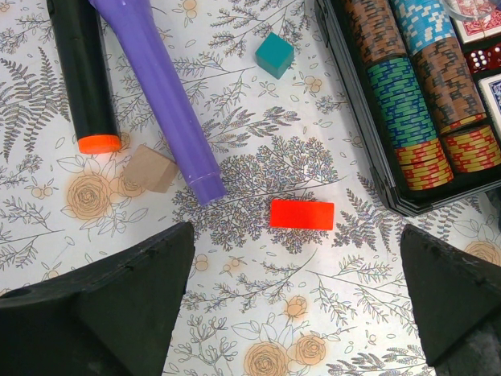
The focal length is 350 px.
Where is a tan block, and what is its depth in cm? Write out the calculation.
Location: (151, 170)
Edges: (142, 186), (160, 154)
Span in the image = sqrt((160 - 142)^2 + (186 - 154)^2) = 37 px
Real span: about 3.1 cm
Distance from the camera = focal length * real span / span in the image = 350 * 3.1 / 37 = 29.3 cm
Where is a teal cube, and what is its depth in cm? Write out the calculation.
Location: (275, 54)
Edges: (260, 45), (289, 65)
Span in the image = sqrt((289 - 260)^2 + (65 - 45)^2) = 35 px
Real span: about 3.0 cm
Distance from the camera = focal length * real span / span in the image = 350 * 3.0 / 35 = 30.0 cm
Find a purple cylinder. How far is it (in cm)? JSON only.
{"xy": [121, 5], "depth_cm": 28.4}
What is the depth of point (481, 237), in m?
0.32
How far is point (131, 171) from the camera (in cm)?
28.8
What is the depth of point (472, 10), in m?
0.30
